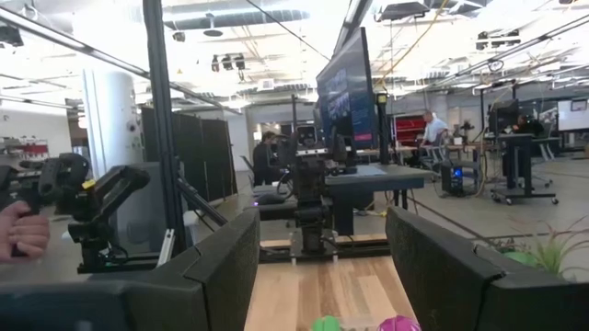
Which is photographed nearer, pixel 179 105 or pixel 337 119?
pixel 337 119

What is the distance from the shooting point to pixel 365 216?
11.889 feet

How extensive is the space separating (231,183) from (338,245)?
16.488 feet

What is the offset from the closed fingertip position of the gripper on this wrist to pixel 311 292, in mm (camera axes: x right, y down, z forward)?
(23, 241, 506)

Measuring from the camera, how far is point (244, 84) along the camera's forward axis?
5156 millimetres

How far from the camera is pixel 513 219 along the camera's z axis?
11.934ft

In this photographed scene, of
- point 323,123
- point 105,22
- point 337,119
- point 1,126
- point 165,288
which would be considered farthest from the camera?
point 1,126

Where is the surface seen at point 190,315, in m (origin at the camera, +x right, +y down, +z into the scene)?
(-0.019, 0.026, 0.052)

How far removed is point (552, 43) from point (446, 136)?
2281mm

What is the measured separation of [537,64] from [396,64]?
8.111ft

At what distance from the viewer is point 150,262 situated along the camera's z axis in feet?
2.620

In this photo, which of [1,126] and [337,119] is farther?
[1,126]

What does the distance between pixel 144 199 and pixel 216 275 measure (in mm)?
2136

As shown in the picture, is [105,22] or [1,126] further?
[1,126]

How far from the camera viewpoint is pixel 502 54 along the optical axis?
16.534 feet

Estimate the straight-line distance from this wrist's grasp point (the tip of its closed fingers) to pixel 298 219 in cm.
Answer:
67.3

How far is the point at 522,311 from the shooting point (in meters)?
0.050

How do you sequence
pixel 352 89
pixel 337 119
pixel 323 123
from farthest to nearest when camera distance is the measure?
pixel 323 123 > pixel 337 119 > pixel 352 89

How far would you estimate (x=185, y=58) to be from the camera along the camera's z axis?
16.135 ft

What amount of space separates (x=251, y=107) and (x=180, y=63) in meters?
1.351

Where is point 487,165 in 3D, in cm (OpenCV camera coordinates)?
(329.9, -4.2, 509.4)

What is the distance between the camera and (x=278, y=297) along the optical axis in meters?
0.608

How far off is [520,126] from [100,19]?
5965 millimetres

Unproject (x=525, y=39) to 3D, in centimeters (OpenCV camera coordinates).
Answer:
(384.7, -214.5, 492.8)

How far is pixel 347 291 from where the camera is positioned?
0.609 metres

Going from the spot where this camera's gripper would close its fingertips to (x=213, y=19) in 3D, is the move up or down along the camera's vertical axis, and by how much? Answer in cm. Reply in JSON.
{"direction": "up", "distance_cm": 181.9}

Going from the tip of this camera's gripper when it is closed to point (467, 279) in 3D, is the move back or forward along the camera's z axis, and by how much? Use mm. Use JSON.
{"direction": "back", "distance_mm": 46}
